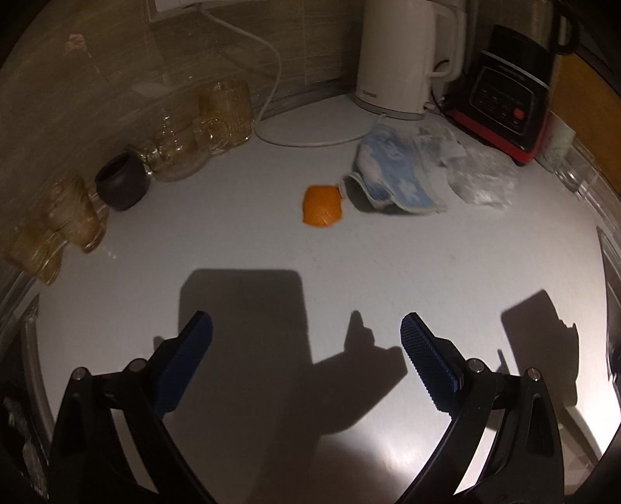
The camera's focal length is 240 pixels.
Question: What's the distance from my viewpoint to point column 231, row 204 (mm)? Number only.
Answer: 241

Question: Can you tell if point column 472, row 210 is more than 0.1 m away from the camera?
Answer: yes

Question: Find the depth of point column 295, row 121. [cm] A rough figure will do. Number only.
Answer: 35

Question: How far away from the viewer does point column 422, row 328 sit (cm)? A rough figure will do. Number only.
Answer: 9

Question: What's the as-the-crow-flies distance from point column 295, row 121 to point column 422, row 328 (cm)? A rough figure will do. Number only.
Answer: 36

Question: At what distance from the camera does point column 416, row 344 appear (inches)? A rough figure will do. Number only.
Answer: 4

